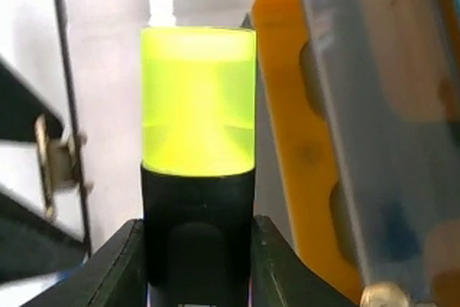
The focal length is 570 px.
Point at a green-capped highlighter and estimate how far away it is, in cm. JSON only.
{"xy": [197, 70], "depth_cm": 12.2}
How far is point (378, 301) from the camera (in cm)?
15.5
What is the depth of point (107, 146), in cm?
35.0
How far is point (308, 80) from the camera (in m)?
0.292
